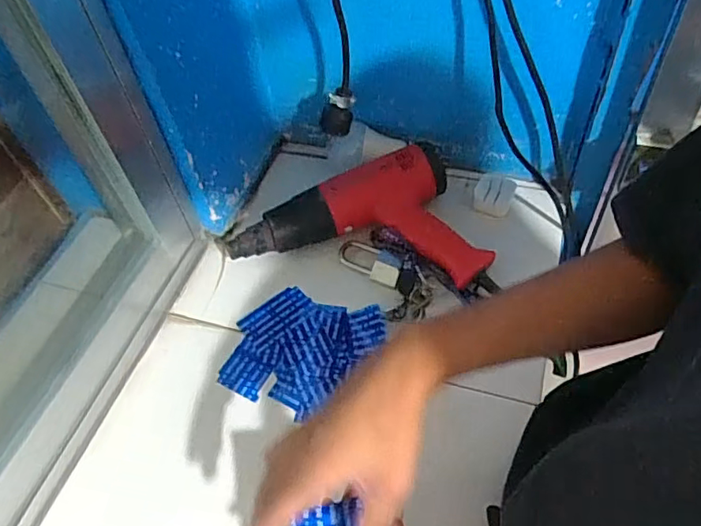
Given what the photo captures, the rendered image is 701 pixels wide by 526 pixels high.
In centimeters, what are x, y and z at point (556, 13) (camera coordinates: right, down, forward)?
(20.3, -24.6, 53.3)

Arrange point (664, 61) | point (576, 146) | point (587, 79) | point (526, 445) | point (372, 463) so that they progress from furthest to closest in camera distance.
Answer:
point (576, 146), point (587, 79), point (664, 61), point (526, 445), point (372, 463)

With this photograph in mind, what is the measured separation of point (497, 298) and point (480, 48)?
0.34 meters

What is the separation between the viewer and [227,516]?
49.6cm

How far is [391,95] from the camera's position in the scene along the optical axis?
67.4 cm

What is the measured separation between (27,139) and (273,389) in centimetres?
41.1

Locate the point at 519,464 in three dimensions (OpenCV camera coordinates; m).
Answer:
(0.127, 0.152, 0.407)

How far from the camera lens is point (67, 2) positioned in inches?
17.65

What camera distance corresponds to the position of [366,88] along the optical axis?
675 millimetres

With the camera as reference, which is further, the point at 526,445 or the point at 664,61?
the point at 664,61

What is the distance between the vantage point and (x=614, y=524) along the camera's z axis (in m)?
0.32

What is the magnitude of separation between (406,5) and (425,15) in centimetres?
2.2

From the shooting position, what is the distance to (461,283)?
608mm

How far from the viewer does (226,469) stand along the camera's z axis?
0.52 m

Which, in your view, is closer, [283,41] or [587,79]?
[587,79]

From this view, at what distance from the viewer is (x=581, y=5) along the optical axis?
1.701ft

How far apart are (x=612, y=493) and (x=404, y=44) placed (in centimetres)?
49.4

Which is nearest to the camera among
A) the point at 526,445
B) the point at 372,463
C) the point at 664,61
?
the point at 372,463

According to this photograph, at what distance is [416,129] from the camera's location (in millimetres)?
697

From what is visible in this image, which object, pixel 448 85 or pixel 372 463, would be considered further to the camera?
pixel 448 85

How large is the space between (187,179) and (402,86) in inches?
10.93

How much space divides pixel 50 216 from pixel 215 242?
10.08 inches

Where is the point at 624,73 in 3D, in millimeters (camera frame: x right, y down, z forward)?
(276, -191, 539)
